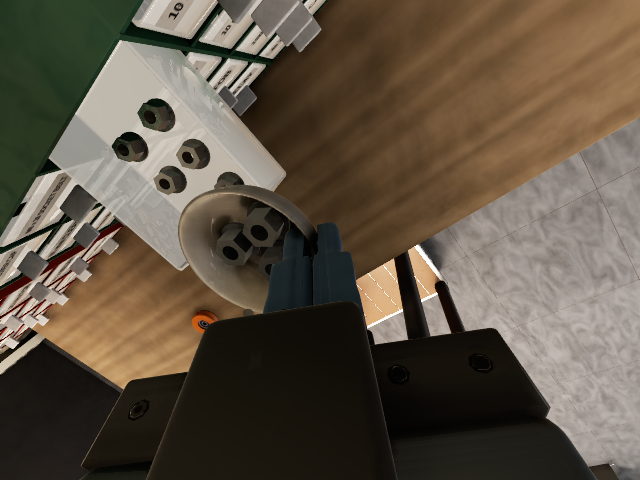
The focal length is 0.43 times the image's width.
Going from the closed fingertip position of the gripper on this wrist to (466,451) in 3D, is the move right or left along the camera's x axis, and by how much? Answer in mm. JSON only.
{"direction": "right", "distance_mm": 27}

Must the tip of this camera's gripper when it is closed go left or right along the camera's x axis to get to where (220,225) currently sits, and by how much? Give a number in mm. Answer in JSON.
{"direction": "left", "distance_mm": 59}

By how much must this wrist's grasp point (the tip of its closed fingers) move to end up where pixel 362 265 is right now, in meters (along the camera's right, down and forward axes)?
(0.086, 0.046, 0.408)

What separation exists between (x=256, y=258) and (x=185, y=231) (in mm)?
46

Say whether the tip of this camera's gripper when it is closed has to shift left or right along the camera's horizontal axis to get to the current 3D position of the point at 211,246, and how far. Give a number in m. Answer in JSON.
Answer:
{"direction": "left", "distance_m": 0.066}

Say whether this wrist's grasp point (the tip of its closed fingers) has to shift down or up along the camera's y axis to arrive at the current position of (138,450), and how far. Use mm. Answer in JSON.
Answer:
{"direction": "down", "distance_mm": 40}

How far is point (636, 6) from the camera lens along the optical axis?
0.34 m

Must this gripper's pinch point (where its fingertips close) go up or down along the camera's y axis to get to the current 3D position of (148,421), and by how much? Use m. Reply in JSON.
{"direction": "down", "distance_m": 0.037}

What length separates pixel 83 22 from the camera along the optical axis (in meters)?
0.16

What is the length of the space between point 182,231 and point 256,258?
4.8 centimetres

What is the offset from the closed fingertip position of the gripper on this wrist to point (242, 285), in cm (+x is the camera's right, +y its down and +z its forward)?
(-4.9, 2.6, 3.2)

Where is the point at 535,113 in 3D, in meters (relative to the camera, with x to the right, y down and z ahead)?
(0.304, -0.179, 0.408)

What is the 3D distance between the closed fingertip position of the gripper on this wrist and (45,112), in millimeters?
192

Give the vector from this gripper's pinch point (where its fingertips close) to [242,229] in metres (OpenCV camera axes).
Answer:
(-0.044, -0.010, 0.016)

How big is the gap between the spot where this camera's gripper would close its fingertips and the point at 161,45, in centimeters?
17.0

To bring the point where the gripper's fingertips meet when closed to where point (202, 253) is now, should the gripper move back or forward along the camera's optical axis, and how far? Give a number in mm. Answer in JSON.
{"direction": "forward", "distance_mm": 20}

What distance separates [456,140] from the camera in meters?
0.44

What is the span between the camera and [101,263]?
0.65 meters

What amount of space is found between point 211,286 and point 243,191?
7.6 centimetres

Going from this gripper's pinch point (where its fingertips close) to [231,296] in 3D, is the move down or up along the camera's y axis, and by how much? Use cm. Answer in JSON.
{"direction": "down", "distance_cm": 3.2}
